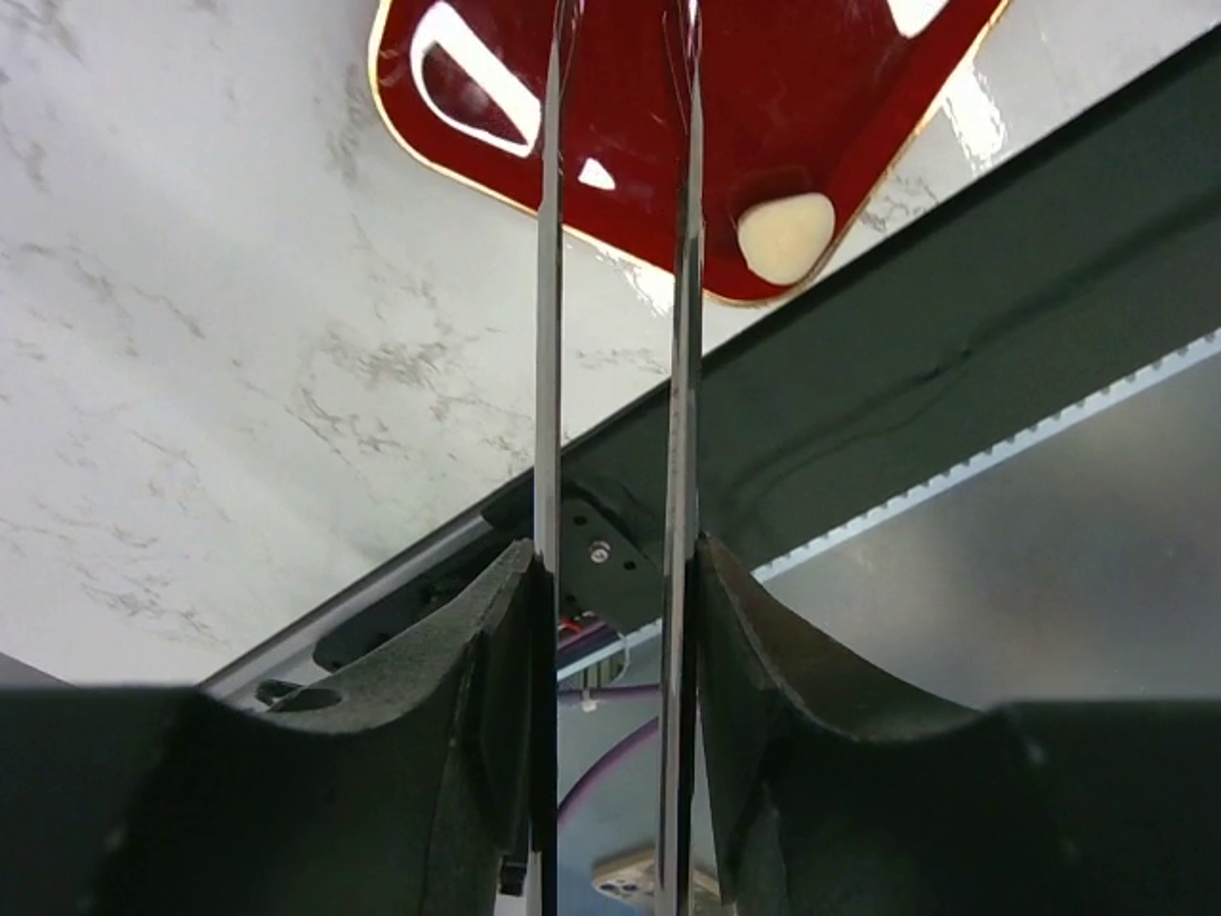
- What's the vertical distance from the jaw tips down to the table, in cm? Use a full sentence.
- To bring its tips level with the table, the hand must descend 17.0 cm.
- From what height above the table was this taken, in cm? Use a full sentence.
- The camera is 27.6 cm above the table.
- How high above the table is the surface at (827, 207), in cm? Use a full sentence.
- The surface at (827, 207) is 1.8 cm above the table.
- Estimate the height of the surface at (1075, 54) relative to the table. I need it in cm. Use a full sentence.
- Relative to the table, the height of the surface at (1075, 54) is 0.0 cm.
